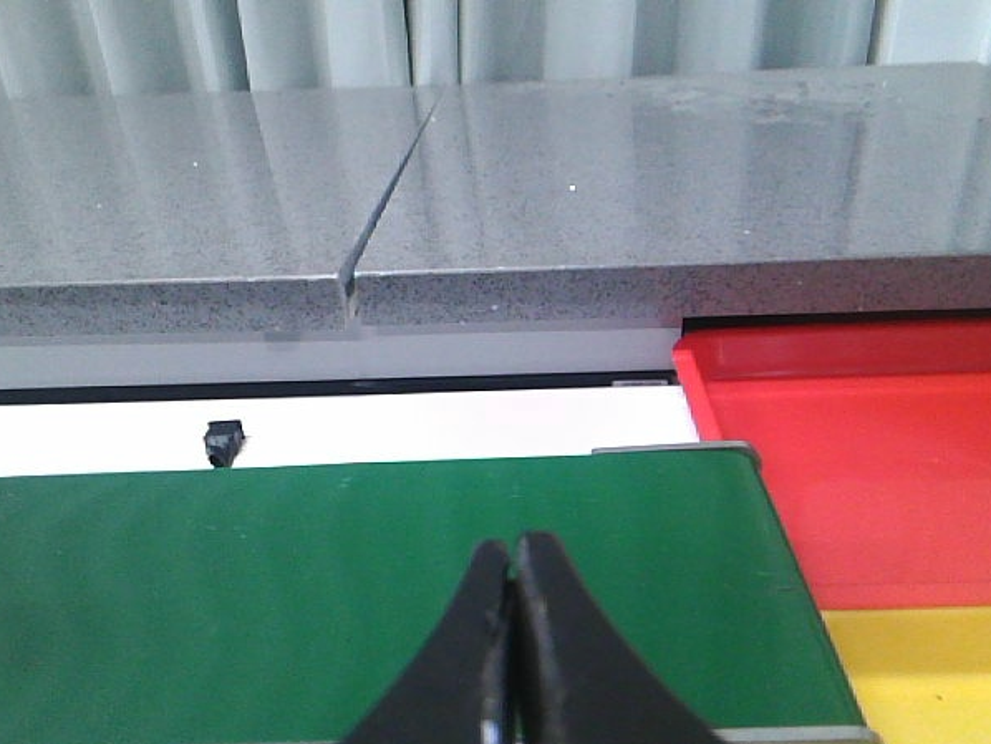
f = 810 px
[request] To get my fingers lined up with the red tray near x=877, y=448, which way and how far do I move sideways (centimeters)? Return JSON. Count right as positive.
[reply] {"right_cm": 21.8}
[request] Please report the left/right offset of the yellow tray near x=960, y=696 from the gripper. (in centimeters) Return JSON. Count right as positive.
[reply] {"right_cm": 18.6}
[request] gripper pushed 10 cm where it points... still short of the yellow tray near x=960, y=696? Return JSON.
[reply] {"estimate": true}
[request] Does the robot need to move its hand up or down, as its camera sees things, to point at the yellow tray near x=960, y=696? Return JSON.
[reply] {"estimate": "down"}
